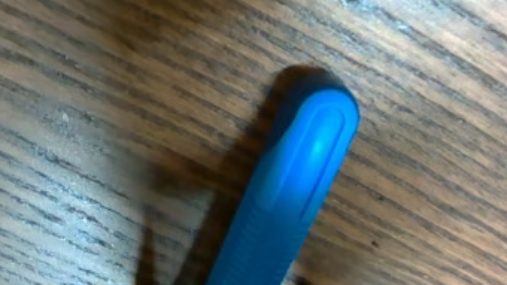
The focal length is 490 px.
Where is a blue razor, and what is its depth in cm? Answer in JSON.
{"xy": [318, 114], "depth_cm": 6.5}
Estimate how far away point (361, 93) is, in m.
0.075
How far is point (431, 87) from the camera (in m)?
0.074
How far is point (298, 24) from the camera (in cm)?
7.1
